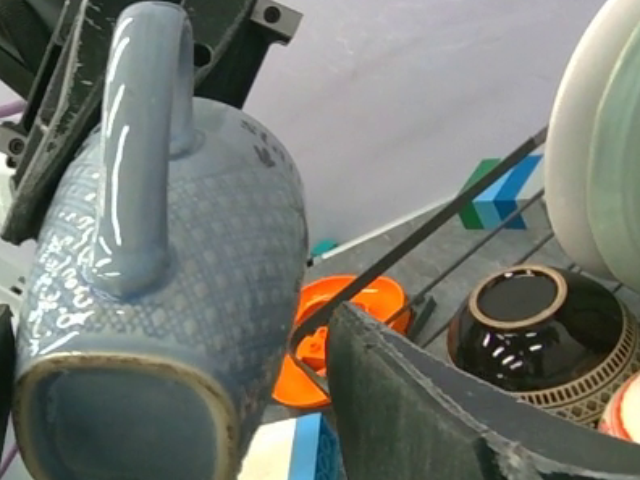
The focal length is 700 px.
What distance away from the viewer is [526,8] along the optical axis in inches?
28.18

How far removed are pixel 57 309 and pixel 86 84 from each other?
9.2cm

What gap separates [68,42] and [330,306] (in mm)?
406

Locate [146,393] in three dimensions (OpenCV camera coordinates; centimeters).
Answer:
(-3.0, 2.6, 11.7)

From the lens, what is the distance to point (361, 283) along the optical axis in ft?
1.99

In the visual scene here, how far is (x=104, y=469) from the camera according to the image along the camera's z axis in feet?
0.42

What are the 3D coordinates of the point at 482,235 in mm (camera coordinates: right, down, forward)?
(136, -4, 645)

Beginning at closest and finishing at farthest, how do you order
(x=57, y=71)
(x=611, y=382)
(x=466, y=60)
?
(x=57, y=71) → (x=611, y=382) → (x=466, y=60)

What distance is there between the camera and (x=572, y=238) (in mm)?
436

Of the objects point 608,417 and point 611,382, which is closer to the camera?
point 608,417

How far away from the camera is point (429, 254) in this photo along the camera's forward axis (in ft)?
2.15

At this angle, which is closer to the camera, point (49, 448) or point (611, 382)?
point (49, 448)

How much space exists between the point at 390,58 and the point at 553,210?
0.34 m

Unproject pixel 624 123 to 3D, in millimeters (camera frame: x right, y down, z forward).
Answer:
(148, -58, 384)

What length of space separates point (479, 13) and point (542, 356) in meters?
0.41

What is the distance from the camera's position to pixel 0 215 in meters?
0.38

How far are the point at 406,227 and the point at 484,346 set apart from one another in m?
0.29

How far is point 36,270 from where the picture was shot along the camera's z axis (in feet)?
0.44

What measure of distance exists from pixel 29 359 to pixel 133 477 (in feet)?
0.10

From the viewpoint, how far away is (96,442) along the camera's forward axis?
12.4 centimetres

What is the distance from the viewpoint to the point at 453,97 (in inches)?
29.51

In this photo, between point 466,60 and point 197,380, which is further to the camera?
point 466,60

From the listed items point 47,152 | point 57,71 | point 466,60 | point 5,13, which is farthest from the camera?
point 466,60
